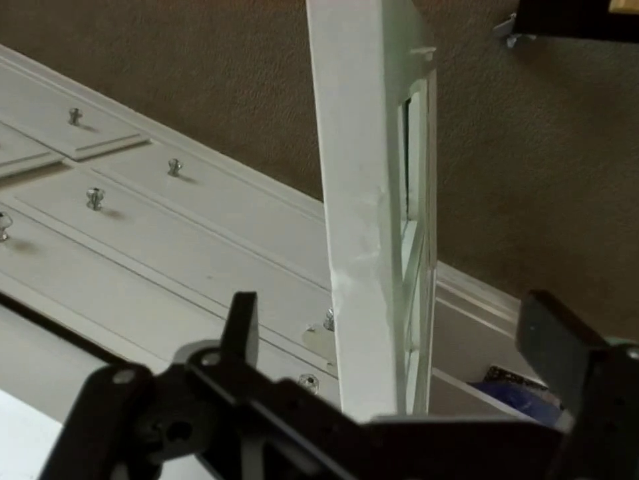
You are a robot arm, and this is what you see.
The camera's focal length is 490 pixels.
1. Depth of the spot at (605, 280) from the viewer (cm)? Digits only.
112.0
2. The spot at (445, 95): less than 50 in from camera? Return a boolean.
True
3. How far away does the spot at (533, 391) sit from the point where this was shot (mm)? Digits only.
1154
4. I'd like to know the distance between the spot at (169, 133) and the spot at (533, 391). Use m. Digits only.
1.082
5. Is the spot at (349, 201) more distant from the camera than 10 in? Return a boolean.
False
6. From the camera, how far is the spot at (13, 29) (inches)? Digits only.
49.8
